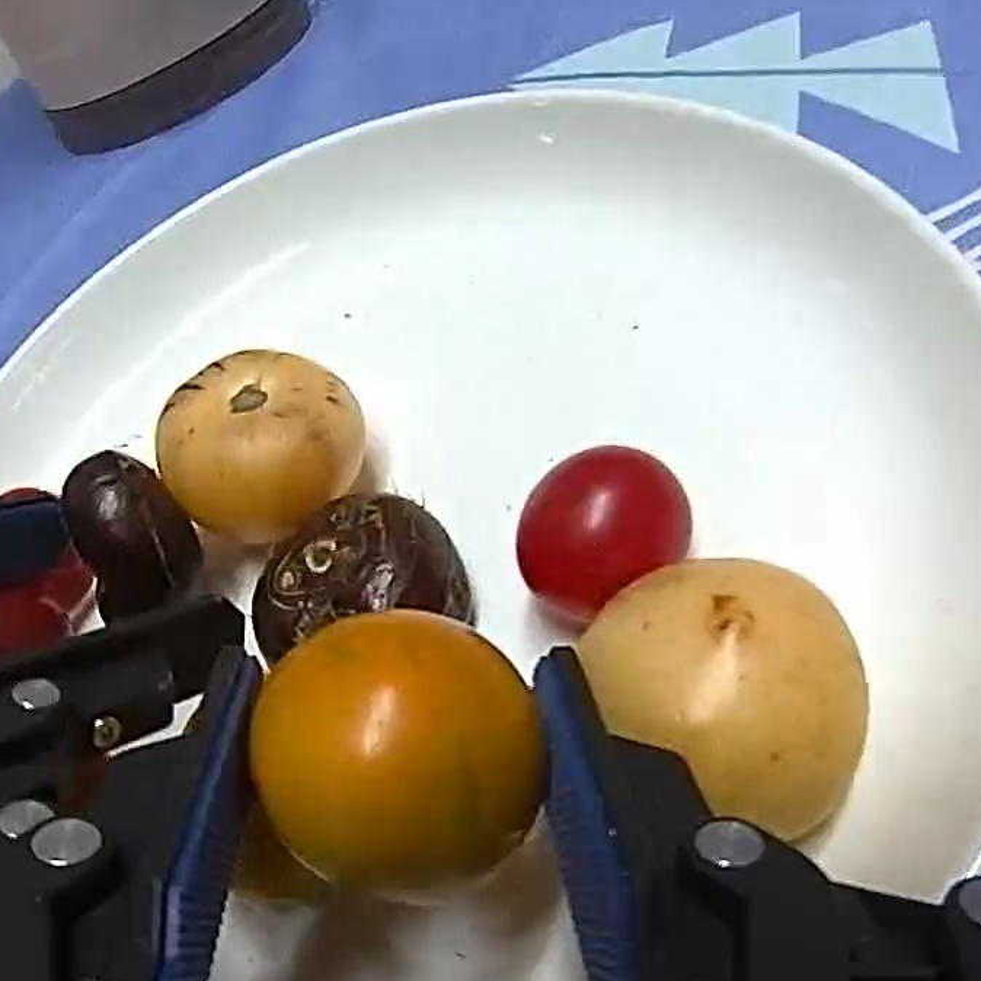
Q1. How far from the orange-yellow fruit at x=395, y=727 is the beige thermos jug at x=144, y=16? Answer in inches.
A1. Approximately 15 in.

Q2. Which is the more distant of the orange-yellow fruit at x=395, y=727 and the white plate at x=533, y=280?
A2. The white plate.

Q3. Tell me if the orange-yellow fruit at x=395, y=727 would slide into a 0.57 in opening without touching the sides. Return a boolean.
A3. False

